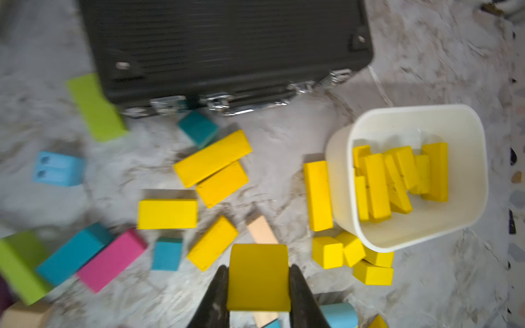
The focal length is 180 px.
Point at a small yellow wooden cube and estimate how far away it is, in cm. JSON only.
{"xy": [327, 248], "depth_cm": 24.2}
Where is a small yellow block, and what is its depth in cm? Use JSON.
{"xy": [221, 234], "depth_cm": 22.2}
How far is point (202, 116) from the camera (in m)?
0.212
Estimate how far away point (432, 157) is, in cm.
30.4
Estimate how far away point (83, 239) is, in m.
0.178
